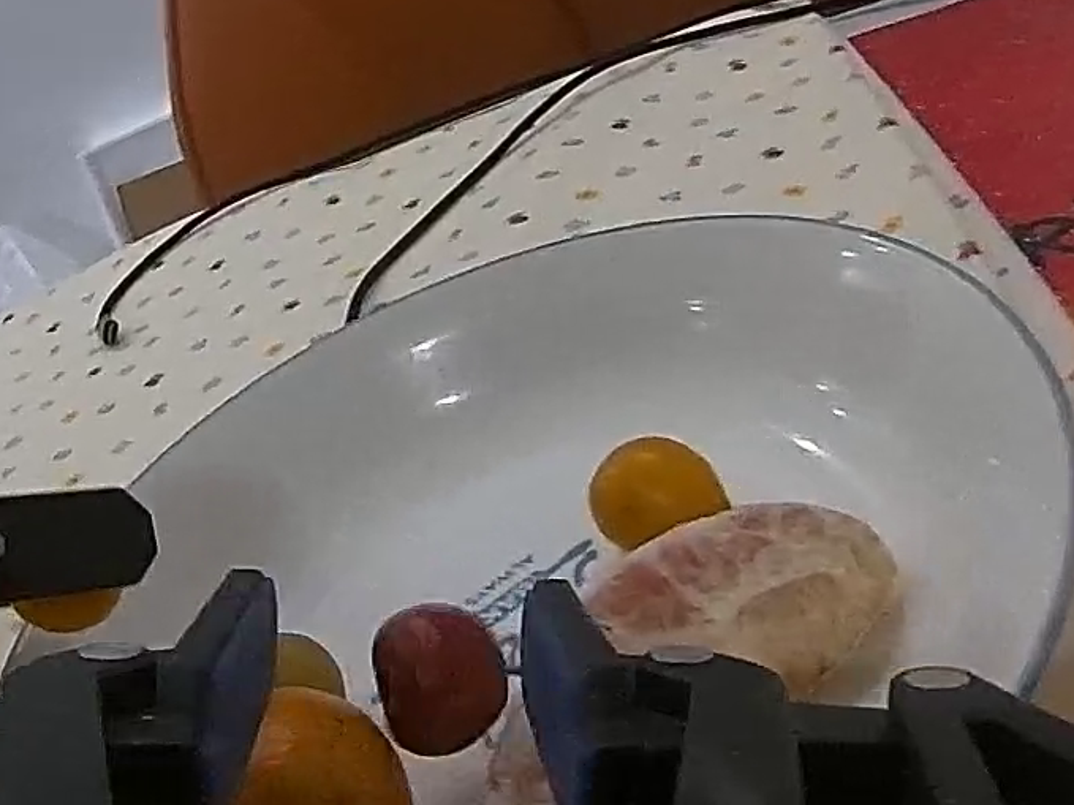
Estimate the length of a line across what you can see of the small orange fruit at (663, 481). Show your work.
Real size: about 2.4 cm
Edge pixels: (590, 513), (708, 462)
Apparent size = sqrt((708 - 590)^2 + (513 - 462)^2) = 129 px
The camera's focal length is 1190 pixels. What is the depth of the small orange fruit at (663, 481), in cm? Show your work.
Depth = focal length * real size / apparent size = 1190 * 2.4 / 129 = 22.1 cm
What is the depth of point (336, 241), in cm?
44.4
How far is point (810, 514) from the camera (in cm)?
18.9
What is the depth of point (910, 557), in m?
0.18
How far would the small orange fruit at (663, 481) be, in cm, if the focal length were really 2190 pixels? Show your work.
Depth = focal length * real size / apparent size = 2190 * 2.4 / 129 = 40.7 cm
